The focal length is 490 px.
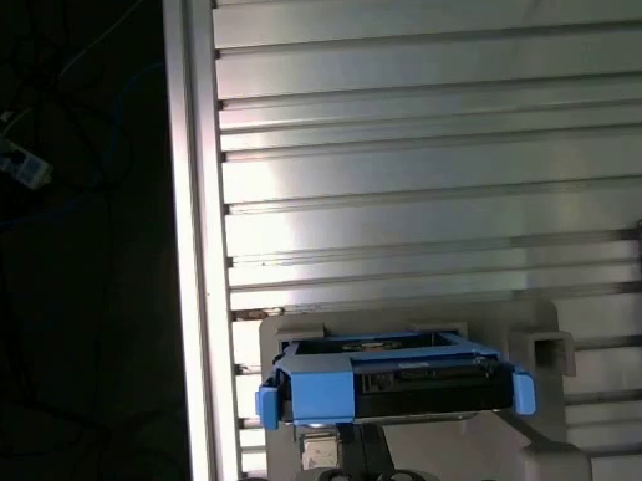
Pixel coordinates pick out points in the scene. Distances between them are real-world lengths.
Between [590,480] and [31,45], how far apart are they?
4.768ft

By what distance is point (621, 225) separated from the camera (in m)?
0.366

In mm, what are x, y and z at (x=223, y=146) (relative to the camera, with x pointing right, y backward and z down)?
(-73, -373, -71)

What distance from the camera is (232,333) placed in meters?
0.364

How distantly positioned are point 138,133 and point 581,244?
3.627ft

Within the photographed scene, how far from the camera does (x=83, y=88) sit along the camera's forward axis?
1.230m

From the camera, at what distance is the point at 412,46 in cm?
37.8

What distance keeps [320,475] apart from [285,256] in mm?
261

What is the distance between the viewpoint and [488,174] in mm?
370

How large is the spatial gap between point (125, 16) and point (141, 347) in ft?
2.715

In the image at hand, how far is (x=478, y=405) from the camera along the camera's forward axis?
205 millimetres

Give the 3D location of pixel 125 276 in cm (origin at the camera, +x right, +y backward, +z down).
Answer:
(-47.6, -119.0, 8.8)

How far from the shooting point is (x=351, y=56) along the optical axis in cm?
37.8

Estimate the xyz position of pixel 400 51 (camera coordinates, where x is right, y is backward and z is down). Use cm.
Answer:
(6.0, -37.7, -14.3)

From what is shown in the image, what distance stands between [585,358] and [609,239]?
0.091m

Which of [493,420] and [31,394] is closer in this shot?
[493,420]

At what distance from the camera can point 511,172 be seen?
1.213 feet

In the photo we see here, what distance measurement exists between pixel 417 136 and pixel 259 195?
4.99 inches

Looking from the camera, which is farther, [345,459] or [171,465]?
[171,465]

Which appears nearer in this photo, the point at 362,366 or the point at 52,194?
the point at 362,366

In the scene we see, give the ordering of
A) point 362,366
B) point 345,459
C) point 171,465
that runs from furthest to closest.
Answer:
point 171,465 → point 362,366 → point 345,459

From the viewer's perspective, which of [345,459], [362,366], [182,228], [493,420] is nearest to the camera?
[345,459]

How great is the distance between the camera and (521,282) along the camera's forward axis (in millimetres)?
364
